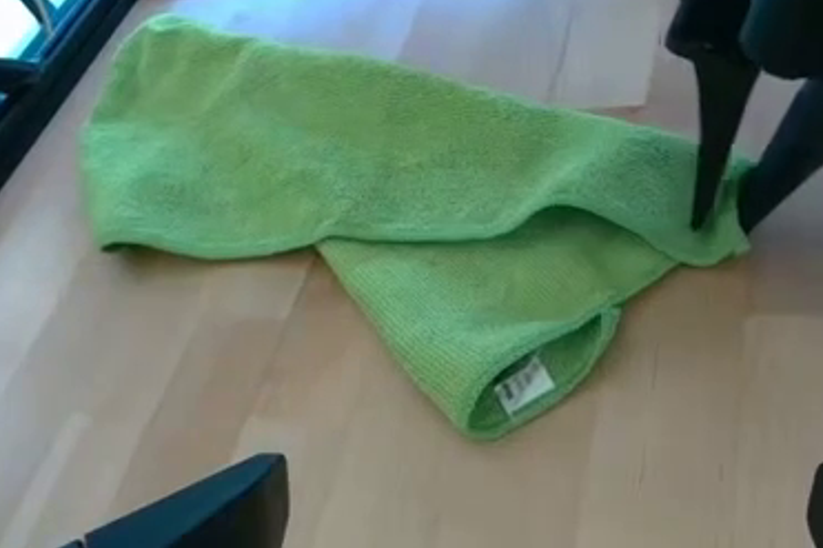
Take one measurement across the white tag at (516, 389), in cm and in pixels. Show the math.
Physical size ≈ 2.0 cm
Endpoints: (499, 401), (545, 371)
Size in the image = sqrt((545 - 499)^2 + (401 - 371)^2) = 55 px
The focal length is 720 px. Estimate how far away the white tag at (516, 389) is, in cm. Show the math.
Distance = focal length * physical size / size in the image = 720 * 2.0 / 55 = 26.2 cm
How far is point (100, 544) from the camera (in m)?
0.074
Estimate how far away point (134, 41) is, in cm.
43.1
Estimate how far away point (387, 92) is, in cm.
35.8
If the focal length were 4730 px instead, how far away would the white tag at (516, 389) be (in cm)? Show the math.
Distance = focal length * physical size / size in the image = 4730 * 2.0 / 55 = 172.0 cm
